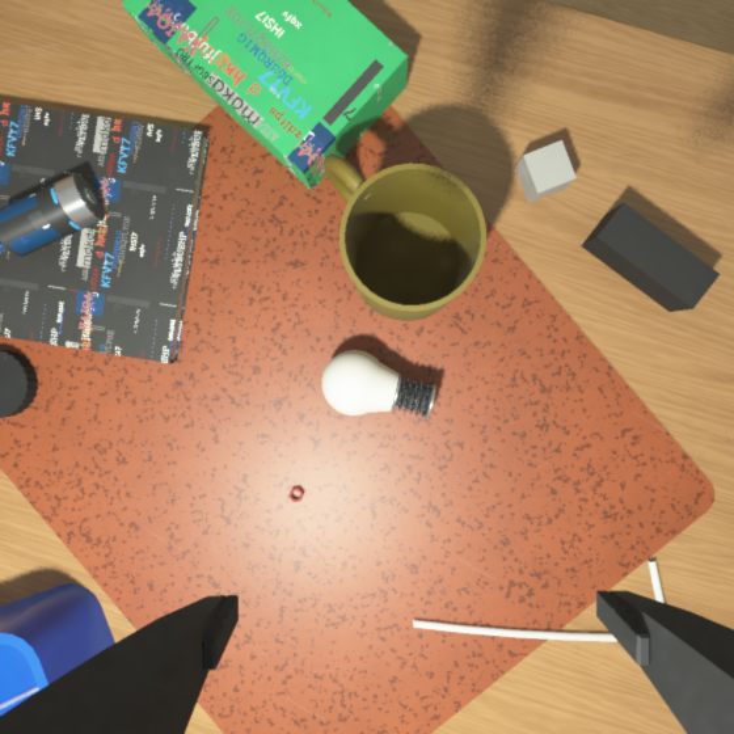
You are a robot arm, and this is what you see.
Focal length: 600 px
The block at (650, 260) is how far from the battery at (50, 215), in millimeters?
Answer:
390 millimeters.
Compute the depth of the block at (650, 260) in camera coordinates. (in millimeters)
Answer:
388 millimeters.
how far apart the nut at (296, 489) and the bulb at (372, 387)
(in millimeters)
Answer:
100 millimeters.
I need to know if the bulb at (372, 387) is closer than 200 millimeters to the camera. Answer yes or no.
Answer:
No.
